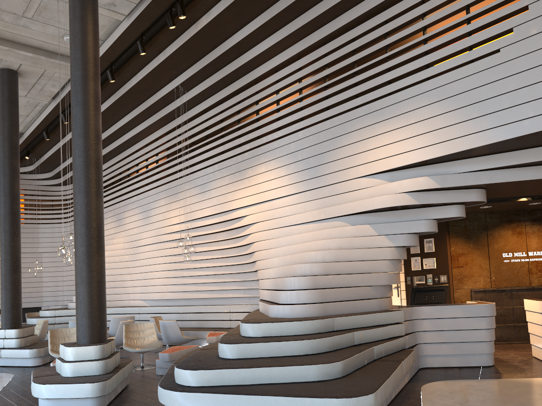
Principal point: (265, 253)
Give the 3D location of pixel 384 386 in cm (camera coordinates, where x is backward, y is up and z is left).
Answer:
(-443, -127, -113)

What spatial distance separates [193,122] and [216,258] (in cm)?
315

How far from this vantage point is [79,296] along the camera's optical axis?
5904mm

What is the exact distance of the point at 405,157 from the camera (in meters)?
6.37

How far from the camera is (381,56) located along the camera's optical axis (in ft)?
22.0

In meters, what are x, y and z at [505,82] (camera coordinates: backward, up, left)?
(-5.37, 1.97, -2.76)

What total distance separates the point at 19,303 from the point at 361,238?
22.8 feet

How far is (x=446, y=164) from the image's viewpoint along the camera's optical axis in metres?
6.27

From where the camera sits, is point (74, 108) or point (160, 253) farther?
point (160, 253)

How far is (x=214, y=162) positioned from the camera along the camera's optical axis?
991cm

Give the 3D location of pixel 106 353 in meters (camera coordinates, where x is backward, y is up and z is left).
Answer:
(-5.82, -1.25, 1.98)

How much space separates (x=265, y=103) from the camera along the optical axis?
8715mm

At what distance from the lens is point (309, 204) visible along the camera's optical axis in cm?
776

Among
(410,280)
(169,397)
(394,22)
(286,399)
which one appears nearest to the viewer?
(286,399)

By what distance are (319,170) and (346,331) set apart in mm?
2960

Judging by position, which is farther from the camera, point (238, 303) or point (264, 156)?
point (238, 303)

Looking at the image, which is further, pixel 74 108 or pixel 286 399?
pixel 74 108

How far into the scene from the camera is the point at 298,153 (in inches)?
314

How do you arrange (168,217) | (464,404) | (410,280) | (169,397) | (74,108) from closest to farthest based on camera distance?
(169,397) < (464,404) < (74,108) < (410,280) < (168,217)

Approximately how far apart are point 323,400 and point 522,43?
4511mm

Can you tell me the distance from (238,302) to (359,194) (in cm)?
461

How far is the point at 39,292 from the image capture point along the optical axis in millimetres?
16959

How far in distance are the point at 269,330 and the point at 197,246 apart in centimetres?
568
